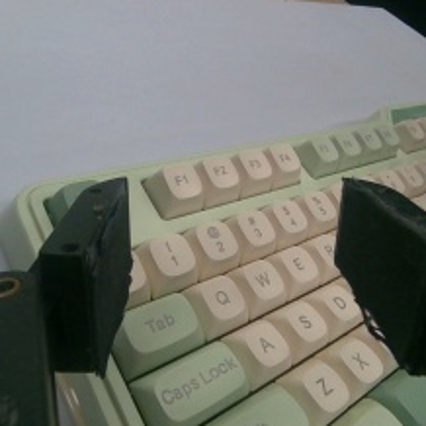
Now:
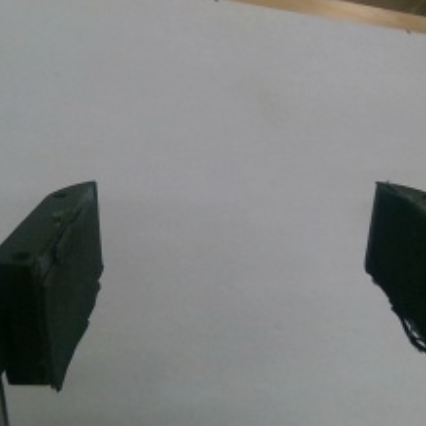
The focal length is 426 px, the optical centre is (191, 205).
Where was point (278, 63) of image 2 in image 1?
out of view
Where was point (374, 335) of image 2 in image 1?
out of view
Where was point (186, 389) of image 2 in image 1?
out of view
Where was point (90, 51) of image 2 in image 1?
out of view
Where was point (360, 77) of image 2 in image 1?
[38, 43]
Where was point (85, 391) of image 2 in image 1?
out of view
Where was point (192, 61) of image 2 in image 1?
out of view
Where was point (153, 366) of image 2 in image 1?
out of view
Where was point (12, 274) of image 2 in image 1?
on the gripper
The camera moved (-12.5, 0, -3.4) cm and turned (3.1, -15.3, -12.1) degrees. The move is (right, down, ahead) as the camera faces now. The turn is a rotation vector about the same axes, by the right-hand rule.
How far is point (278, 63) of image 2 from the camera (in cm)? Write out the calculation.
In image 1: out of view, so can't triangulate
Estimated depth ≈ 29.2 cm
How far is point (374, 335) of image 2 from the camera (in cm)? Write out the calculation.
In image 1: out of view, so can't triangulate
Estimated depth ≈ 16.6 cm
